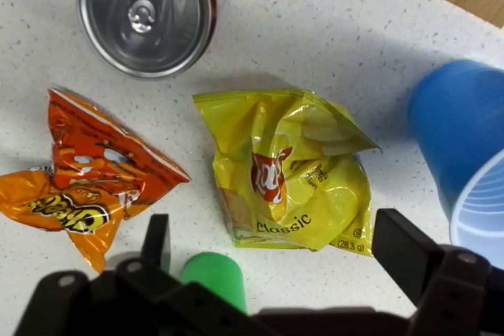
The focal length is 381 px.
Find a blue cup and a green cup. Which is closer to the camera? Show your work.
Blue cup: pixel (458, 114), depth ≈ 19.6 cm
Green cup: pixel (216, 276), depth ≈ 33.3 cm
Compare the depths: 19.6 < 33.3
Closer to the camera: blue cup
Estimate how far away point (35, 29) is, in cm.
26.2
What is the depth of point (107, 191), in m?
0.278
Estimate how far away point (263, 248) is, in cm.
34.5
